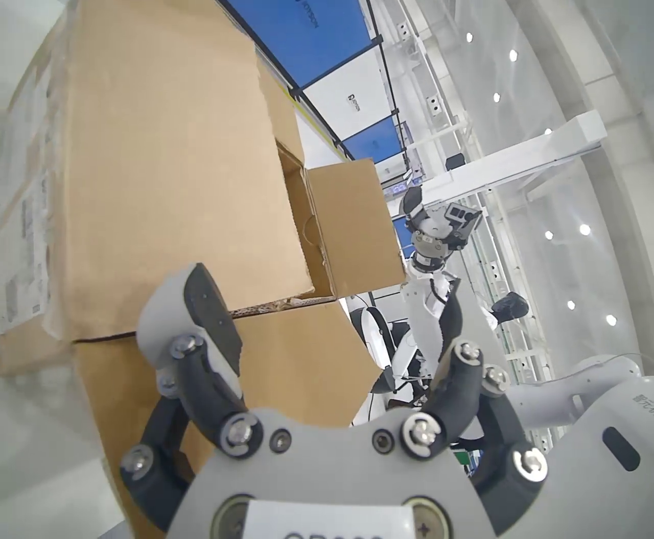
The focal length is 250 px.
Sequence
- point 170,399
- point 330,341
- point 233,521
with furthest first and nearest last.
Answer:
point 330,341 > point 170,399 > point 233,521

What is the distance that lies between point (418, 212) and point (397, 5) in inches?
247.49

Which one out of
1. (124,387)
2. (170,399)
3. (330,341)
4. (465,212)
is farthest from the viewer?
(465,212)

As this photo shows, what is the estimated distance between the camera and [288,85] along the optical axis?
2705 millimetres

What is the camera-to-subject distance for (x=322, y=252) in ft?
1.296

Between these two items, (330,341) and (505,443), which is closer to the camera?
(505,443)

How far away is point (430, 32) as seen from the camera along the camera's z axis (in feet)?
15.812

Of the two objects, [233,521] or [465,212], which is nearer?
[233,521]

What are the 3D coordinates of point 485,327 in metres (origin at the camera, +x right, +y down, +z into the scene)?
(0.058, 0.023, 0.093)

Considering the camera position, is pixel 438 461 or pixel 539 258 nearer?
pixel 438 461

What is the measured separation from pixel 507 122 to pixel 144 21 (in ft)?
20.792

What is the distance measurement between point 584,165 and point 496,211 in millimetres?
2098

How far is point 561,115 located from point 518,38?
1518mm

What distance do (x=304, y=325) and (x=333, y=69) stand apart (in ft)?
10.856

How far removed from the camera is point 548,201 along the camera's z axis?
15.395 feet

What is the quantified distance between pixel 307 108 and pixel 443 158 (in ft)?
12.231

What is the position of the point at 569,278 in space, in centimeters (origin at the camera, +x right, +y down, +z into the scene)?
(474.8, 18.2, 466.1)

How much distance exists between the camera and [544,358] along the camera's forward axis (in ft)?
17.472

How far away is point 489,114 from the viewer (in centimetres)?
490.0

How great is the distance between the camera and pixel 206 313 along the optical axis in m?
0.086

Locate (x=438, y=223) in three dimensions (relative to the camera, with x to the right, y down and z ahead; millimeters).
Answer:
(190, -83, 440)

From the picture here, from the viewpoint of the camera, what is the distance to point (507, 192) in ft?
17.916

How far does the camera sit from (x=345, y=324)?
341mm
